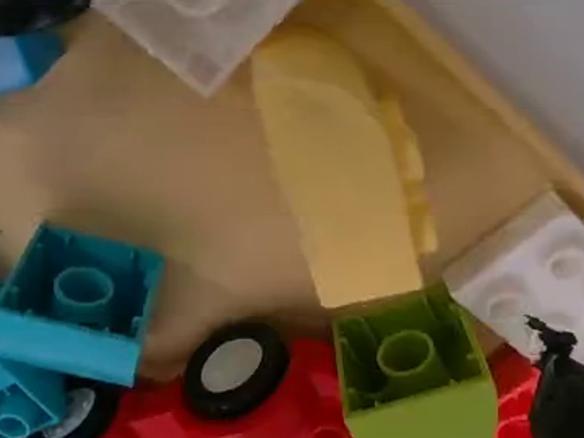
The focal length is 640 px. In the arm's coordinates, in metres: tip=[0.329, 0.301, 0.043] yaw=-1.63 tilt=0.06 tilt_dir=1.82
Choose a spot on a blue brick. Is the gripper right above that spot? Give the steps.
Blue brick: at (73, 305)
Going straight down, the gripper lands at: (236, 194)
Gap right in the picture: about -0.035 m
Gap up in the picture: about -0.016 m
Picture right, in the arm's axes = (cos(yaw), sin(yaw)) = (cos(-1.63), sin(-1.63)) = (-0.059, -0.998)
Picture up, in the arm's axes = (-sin(yaw), cos(yaw)) = (0.998, -0.059)
Move = gap right * picture right + gap up * picture up = -0.035 * (-0.059, -0.998) + (-0.016) * (0.998, -0.059) = (-0.014, 0.036) m
Target = tip + move = (0.329, 0.301) + (-0.014, 0.036) = (0.315, 0.337) m
Length of the move = sqrt((-0.014)^2 + 0.036^2) = 0.039 m
Lined up (within 0.02 m)? 0.039 >= 0.02, so no
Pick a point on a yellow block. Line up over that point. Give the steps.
Yellow block: at (344, 148)
Going straight down, the gripper lands at: (236, 194)
Gap right in the picture: about 0.019 m
Gap up in the picture: about 0.027 m
Picture right, in the arm's axes = (cos(yaw), sin(yaw)) = (cos(-1.63), sin(-1.63)) = (-0.059, -0.998)
Picture up, in the arm's axes = (-sin(yaw), cos(yaw)) = (0.998, -0.059)
Move = gap right * picture right + gap up * picture up = 0.019 * (-0.059, -0.998) + 0.027 * (0.998, -0.059) = (0.026, -0.021) m
Target = tip + move = (0.329, 0.301) + (0.026, -0.021) = (0.355, 0.280) m
Length of the move = sqrt(0.026^2 + (-0.021)^2) = 0.033 m
Already lined up (within 0.02 m)? 0.033 >= 0.02, so no
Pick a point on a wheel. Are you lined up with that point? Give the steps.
Wheel: at (236, 367)
Going straight down, the gripper lands at: (236, 194)
Gap right in the picture: about 0.000 m
Gap up in the picture: about -0.039 m
Picture right, in the arm's axes = (cos(yaw), sin(yaw)) = (cos(-1.63), sin(-1.63)) = (-0.059, -0.998)
Picture up, in the arm's axes = (-sin(yaw), cos(yaw)) = (0.998, -0.059)
Move = gap right * picture right + gap up * picture up = 0.000 * (-0.059, -0.998) + (-0.039) * (0.998, -0.059) = (-0.039, 0.002) m
Target = tip + move = (0.329, 0.301) + (-0.039, 0.002) = (0.290, 0.303) m
Length of the move = sqrt((-0.039)^2 + 0.002^2) = 0.039 m
Lined up (within 0.02 m)? 0.039 >= 0.02, so no
